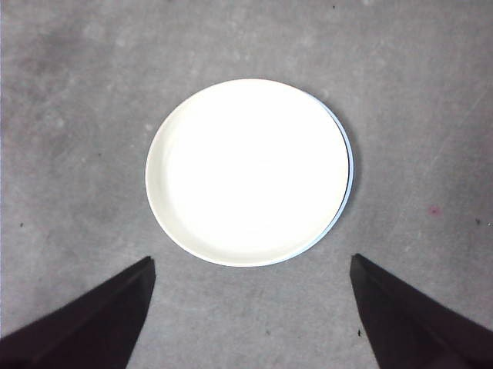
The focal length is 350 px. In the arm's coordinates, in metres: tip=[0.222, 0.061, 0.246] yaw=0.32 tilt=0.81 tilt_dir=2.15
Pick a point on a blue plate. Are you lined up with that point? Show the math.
Blue plate: at (350, 173)
Going straight down, the gripper lands at: (312, 308)
Gap right in the image ≈ 0.046 m
Gap up in the image ≈ 0.122 m
Image right, in the arm's axes = (cos(yaw), sin(yaw)) = (cos(0.32), sin(0.32)) = (0.949, 0.315)
Image up, in the arm's axes = (-sin(yaw), cos(yaw)) = (-0.315, 0.949)
Move = gap right × image right + gap up × image up = 0.046 × (0.949, 0.315) + 0.122 × (-0.315, 0.949) = (0.005, 0.130) m
New position = tip + move = (0.222, 0.061) + (0.005, 0.130) = (0.227, 0.191) m
Length of the move = √(0.005² + 0.130²) = 0.130 m
Lined up (within 0.02 m)? 0.130 ≥ 0.02, so no
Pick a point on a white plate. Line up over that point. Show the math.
White plate: at (246, 171)
Going straight down, the gripper lands at: (312, 308)
Gap right in the image ≈ -0.060 m
Gap up in the image ≈ 0.138 m
Image right, in the arm's axes = (cos(yaw), sin(yaw)) = (cos(0.32), sin(0.32)) = (0.949, 0.315)
Image up, in the arm's axes = (-sin(yaw), cos(yaw)) = (-0.315, 0.949)
Move = gap right × image right + gap up × image up = -0.060 × (0.949, 0.315) + 0.138 × (-0.315, 0.949) = (-0.100, 0.112) m
New position = tip + move = (0.222, 0.061) + (-0.100, 0.112) = (0.122, 0.173) m
Length of the move = √((-0.100)² + 0.112²) = 0.150 m
Lined up to begin with (within 0.02 m)? 0.150 ≥ 0.02, so no
